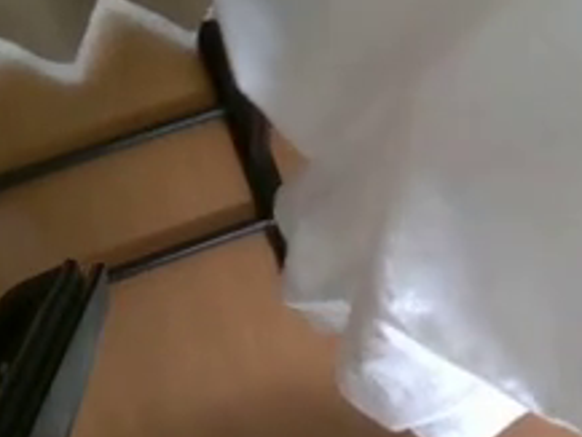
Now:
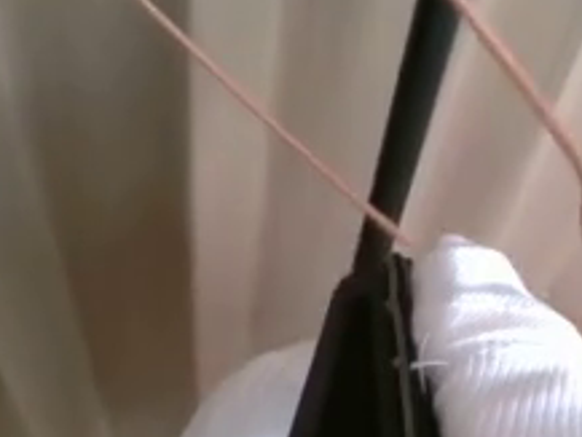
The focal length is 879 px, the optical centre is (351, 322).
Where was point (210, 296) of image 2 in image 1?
out of view
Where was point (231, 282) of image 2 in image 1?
out of view
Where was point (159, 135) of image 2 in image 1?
out of view
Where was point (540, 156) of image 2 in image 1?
out of view
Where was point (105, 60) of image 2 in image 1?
out of view
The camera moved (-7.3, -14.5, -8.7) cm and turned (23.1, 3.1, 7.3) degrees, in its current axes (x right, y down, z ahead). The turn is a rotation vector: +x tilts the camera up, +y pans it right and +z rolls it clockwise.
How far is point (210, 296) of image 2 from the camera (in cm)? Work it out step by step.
Same point in image 1: out of view, so can't triangulate
Estimated depth: about 87.2 cm
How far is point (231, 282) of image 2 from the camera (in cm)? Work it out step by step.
Same point in image 1: out of view, so can't triangulate
Estimated depth: about 86.9 cm
